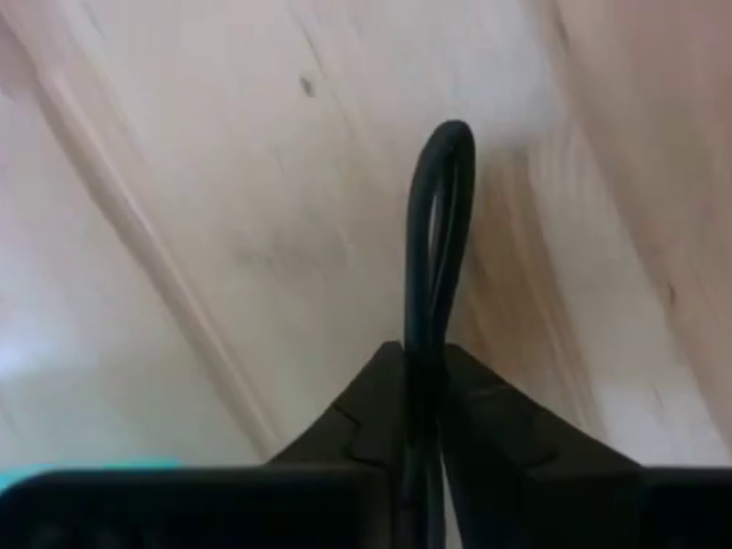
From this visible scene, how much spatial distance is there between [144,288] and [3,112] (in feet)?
0.20

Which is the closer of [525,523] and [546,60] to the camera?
[525,523]

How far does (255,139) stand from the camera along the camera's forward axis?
0.435 feet

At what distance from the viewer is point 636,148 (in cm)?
12.5

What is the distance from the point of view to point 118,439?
149 millimetres

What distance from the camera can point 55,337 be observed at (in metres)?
0.15

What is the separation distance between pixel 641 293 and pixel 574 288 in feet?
0.06

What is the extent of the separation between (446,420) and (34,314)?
5.01 inches

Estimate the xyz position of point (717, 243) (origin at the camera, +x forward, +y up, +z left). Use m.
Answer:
(0.127, 0.008, -0.092)

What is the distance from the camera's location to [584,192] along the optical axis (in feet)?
0.42

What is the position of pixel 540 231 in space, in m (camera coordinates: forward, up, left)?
(0.129, 0.011, -0.046)

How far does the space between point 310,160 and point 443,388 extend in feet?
0.24

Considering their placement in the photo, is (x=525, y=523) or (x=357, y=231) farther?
(x=357, y=231)

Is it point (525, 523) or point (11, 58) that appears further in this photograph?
point (11, 58)

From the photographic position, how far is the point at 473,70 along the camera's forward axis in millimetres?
125

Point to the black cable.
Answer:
(421, 330)

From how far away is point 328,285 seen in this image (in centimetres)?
13.7

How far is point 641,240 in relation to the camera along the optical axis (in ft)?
0.42
